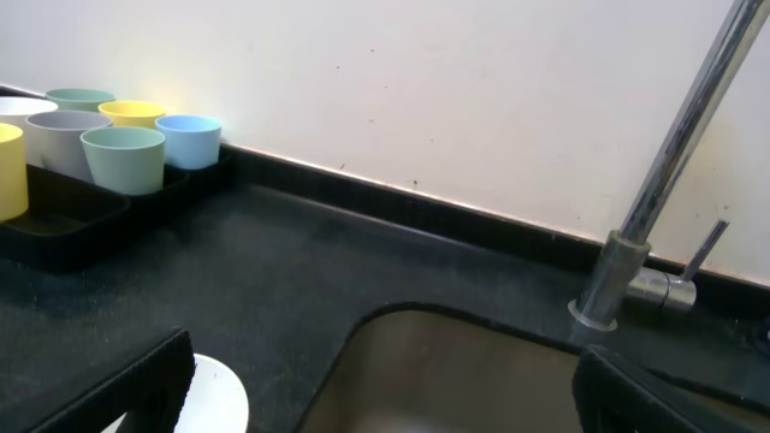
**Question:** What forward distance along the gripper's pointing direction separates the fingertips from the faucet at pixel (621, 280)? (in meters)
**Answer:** The forward offset of the faucet at pixel (621, 280) from the gripper's fingertips along the gripper's axis is 0.227 m.

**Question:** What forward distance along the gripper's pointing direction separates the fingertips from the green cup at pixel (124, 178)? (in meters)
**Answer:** The forward offset of the green cup at pixel (124, 178) from the gripper's fingertips along the gripper's axis is 0.299 m.

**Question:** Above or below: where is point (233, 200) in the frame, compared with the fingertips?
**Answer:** In the frame, point (233, 200) is above the fingertips.

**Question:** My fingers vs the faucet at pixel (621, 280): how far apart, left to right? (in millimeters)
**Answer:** Lining my fingers up with the faucet at pixel (621, 280) takes a sideways move of 219 mm right.

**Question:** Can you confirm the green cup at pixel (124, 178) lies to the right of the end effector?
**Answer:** No.

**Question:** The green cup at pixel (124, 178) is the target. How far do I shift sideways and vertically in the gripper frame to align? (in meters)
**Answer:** The alignment correction needed for the green cup at pixel (124, 178) in the gripper frame is 0.273 m left and 0.080 m down.

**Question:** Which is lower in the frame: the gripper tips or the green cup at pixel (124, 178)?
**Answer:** In the frame, the gripper tips appear lower than the green cup at pixel (124, 178).

